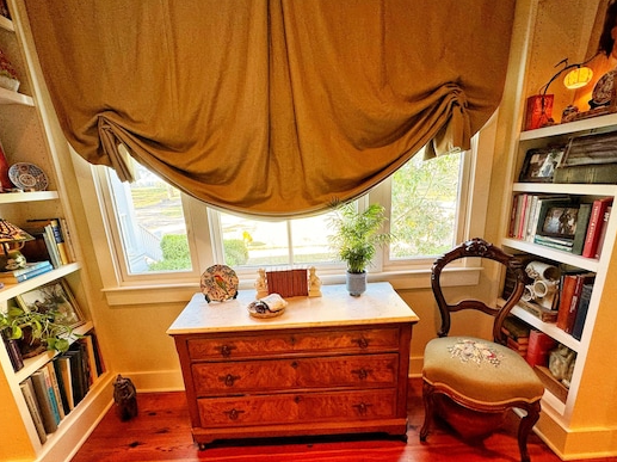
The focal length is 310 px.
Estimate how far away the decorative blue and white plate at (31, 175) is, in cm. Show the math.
Edge pixels: (8, 177), (47, 177)
Physical span ≈ 19.6 cm
Apparent span = 47 - 8 = 39 px
Depth = focal length × physical span / apparent span = 310 × 19.6 / 39 = 155.8 cm
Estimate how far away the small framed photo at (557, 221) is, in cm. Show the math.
Edge pixels: (543, 221), (577, 221)
Physical span ≈ 16.4 cm
Apparent span = 577 - 543 = 34 px
Depth = focal length × physical span / apparent span = 310 × 16.4 / 34 = 149.5 cm
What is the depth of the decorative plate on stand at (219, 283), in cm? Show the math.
Edge pixels: (219, 264), (219, 302)
Physical span ≈ 21.3 cm
Apparent span = 302 - 264 = 38 px
Depth = focal length × physical span / apparent span = 310 × 21.3 / 38 = 173.8 cm
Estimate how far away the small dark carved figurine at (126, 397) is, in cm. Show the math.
Edge pixels: (122, 375), (126, 421)
Physical span ≈ 27.2 cm
Apparent span = √((126 - 122)² + (421 - 375)²) = 46 px
Depth = focal length × physical span / apparent span = 310 × 27.2 / 46 = 183.3 cm
